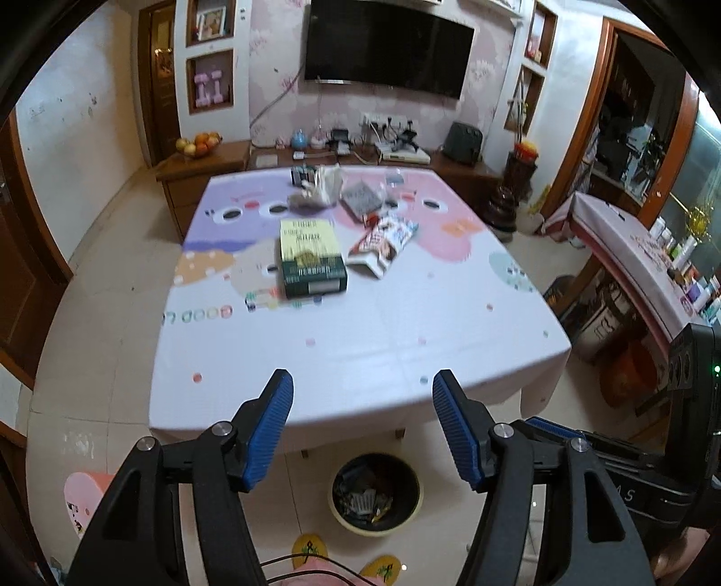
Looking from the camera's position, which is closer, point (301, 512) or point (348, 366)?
point (348, 366)

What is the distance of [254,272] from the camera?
412mm

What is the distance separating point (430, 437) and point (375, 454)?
0.333 metres

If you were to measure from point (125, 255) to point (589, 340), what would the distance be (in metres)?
2.796

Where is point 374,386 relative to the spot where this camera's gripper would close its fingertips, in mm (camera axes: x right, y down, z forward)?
(17, 61, 188)

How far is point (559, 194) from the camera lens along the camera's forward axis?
5.384 feet

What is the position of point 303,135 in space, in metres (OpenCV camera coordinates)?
(-0.361, -1.066, 1.502)

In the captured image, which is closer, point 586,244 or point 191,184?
point 586,244

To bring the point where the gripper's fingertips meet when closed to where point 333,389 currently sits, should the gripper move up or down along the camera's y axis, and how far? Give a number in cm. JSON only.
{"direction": "down", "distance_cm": 6.3}

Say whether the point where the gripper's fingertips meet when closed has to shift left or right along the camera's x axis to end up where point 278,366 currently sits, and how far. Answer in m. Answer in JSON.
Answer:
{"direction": "left", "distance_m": 0.098}

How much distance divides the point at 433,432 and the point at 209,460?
0.977m

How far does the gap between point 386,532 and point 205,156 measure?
172.1 cm

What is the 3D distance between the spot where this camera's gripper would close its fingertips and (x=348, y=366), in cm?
20.5

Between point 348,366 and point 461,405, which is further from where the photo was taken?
point 348,366

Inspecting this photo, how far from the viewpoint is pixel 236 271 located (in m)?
0.410

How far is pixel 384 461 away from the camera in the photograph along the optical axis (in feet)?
2.221

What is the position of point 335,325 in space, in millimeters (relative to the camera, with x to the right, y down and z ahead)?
(-34, 28, 366)

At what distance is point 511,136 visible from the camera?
1.693 meters

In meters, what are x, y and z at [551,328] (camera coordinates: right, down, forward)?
(0.338, 0.043, 0.409)

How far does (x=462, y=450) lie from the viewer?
0.078 meters

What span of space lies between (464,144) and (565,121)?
3.064 feet

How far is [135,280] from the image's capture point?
3.843 feet

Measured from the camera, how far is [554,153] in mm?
1552

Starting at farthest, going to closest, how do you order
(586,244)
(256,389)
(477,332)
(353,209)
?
(586,244) > (353,209) > (477,332) > (256,389)

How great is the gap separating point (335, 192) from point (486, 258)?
33.1 cm

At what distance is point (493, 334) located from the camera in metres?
0.387

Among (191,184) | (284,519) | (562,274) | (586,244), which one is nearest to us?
(284,519)
